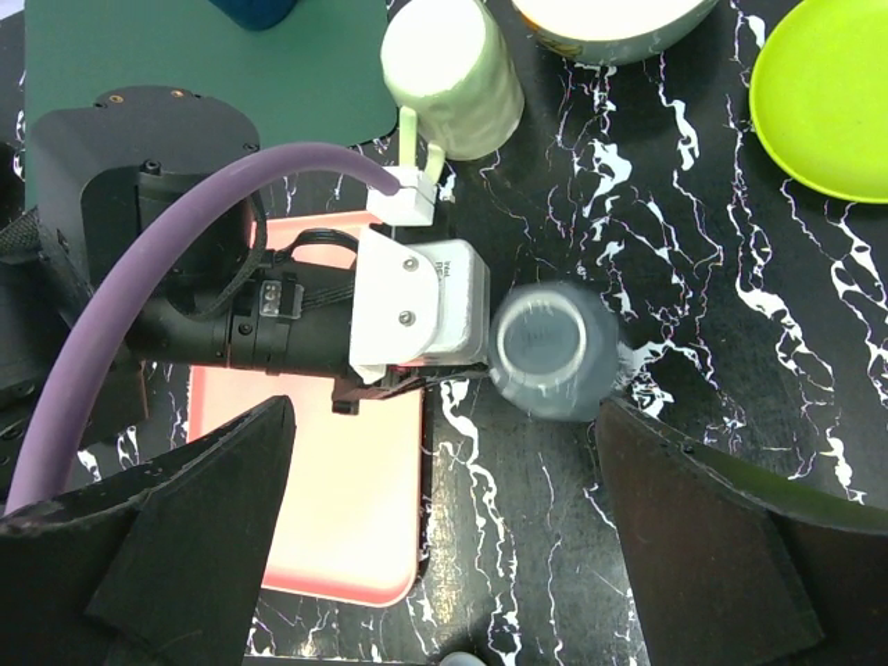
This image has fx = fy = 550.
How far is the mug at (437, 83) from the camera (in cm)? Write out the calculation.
Actual size: about 8.0 cm
Endpoints: (397, 103), (507, 49)
Apparent size = sqrt((507 - 397)^2 + (103 - 49)^2) = 123 px
Depth = focal length * actual size / apparent size = 550 * 8.0 / 123 = 35.8 cm
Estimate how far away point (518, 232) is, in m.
0.410
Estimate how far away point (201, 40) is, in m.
0.533
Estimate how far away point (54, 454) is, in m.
0.091
